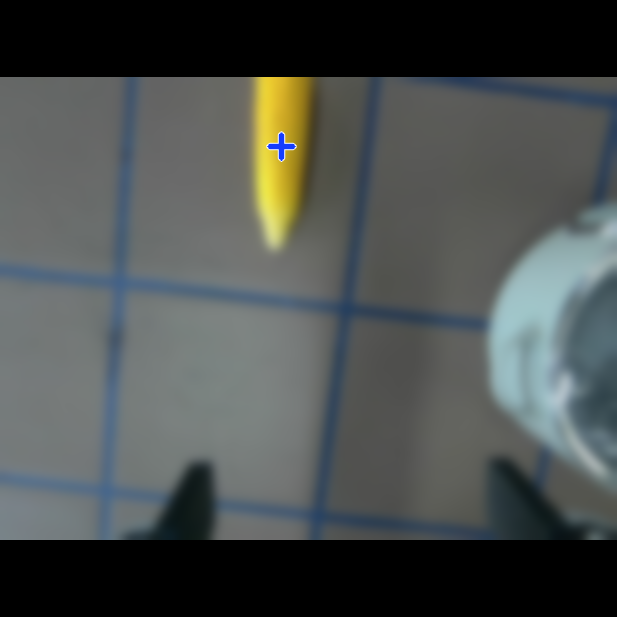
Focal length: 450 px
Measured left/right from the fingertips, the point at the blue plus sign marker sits 3.9 cm to the left.
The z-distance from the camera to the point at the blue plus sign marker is 40.7 cm.
